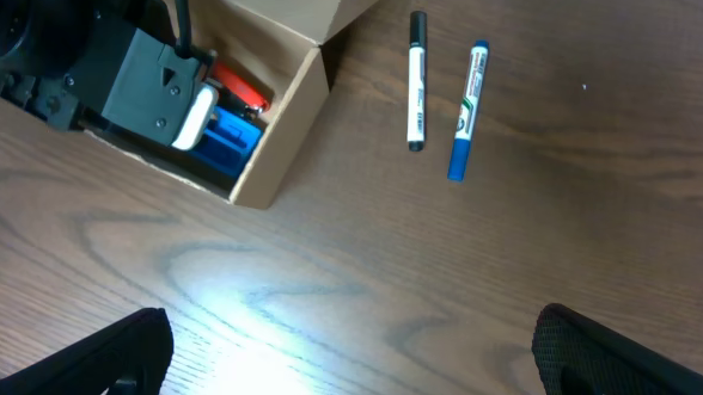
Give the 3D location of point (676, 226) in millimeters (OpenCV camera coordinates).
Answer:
(305, 27, 364)

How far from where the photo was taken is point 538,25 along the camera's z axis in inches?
15.18

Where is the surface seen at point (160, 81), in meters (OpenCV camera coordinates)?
(-0.111, -0.068, 0.223)

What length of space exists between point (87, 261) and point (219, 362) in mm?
163

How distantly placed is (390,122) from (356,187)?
0.073 metres

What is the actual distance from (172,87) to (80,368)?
0.635ft

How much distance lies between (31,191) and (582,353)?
48.1cm

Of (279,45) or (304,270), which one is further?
(304,270)

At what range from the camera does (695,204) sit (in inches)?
14.39

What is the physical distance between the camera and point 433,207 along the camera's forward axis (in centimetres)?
37.2

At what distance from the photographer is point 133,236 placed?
37.8 cm

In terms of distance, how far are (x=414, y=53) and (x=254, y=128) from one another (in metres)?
0.169

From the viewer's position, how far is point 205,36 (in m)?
0.384

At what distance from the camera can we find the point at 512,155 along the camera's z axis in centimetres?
37.5

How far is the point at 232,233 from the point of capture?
375 mm

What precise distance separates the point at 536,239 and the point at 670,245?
0.124m

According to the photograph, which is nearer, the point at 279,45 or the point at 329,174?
the point at 279,45

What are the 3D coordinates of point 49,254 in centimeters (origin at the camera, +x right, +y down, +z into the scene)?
(-29.9, 5.7, 37.8)

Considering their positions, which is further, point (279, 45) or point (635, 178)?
point (635, 178)

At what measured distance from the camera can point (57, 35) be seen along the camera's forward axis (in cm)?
20.0

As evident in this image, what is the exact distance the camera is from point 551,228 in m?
0.368
